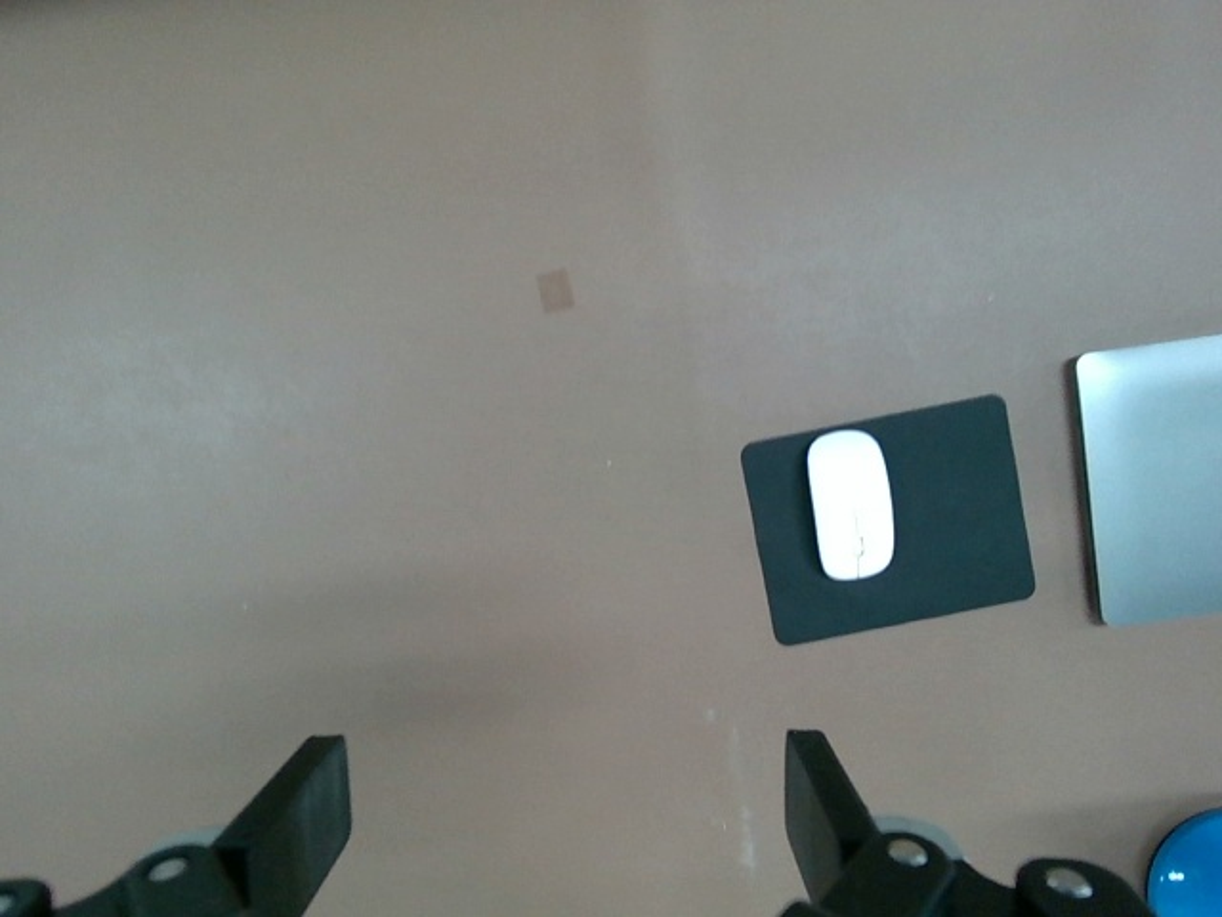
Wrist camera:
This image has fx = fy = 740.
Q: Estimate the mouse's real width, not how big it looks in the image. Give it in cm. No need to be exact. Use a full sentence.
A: In reality, the mouse is 6 centimetres wide.
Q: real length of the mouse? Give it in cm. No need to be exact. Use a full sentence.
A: The real-world length of the mouse comes to approximately 11 centimetres.
